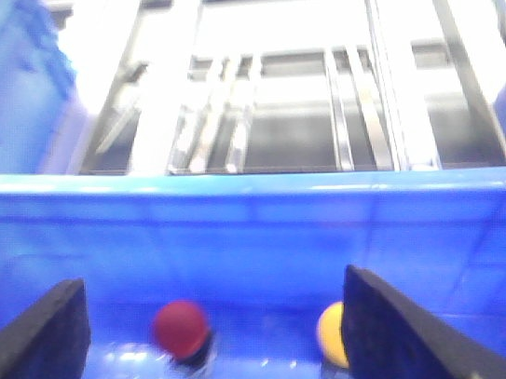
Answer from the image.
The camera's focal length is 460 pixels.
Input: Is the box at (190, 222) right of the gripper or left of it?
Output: Left.
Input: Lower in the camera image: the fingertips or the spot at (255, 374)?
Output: The spot at (255, 374).
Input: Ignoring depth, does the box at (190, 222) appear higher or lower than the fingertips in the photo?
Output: Higher.
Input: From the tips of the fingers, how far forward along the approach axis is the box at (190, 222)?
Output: About 16.8 centimetres.
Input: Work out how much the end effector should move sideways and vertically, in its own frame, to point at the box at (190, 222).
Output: Left by 1.4 centimetres, then down by 5.6 centimetres.
